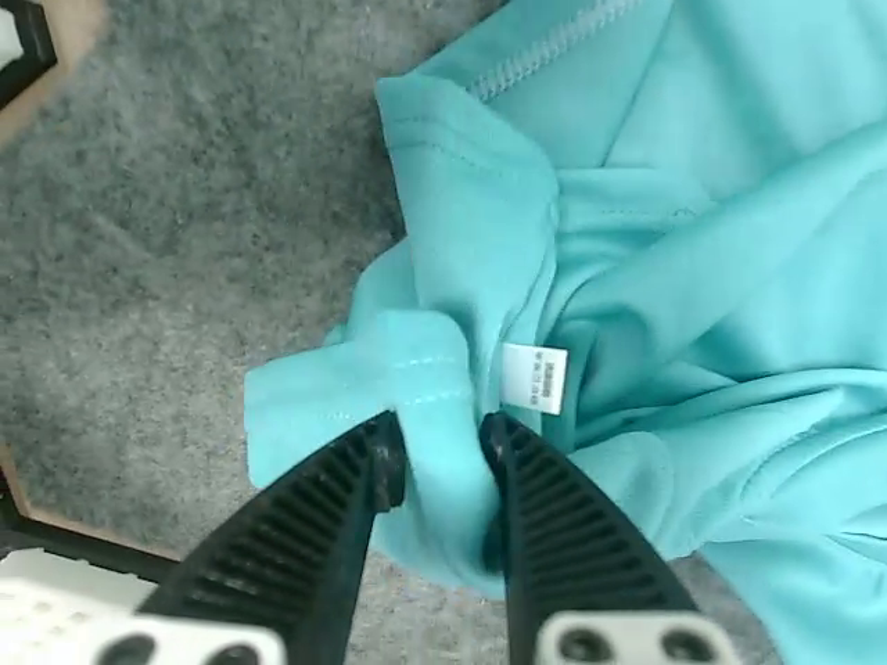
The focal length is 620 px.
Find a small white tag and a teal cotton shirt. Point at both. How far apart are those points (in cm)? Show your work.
Small white tag: pixel (534, 370), depth: about 14.9 cm
Teal cotton shirt: pixel (642, 183), depth: about 16.1 cm
Difference across the image: about 5.6 cm
Depth difference = 16.1 - 14.9 = 1.2 cm
Total distance = sqrt(difference across the image^2 + depth difference^2) = sqrt(5.6^2 + 1.2^2) = 5.7 cm
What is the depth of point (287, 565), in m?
0.09
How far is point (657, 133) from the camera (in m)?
0.16
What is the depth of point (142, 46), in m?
0.16
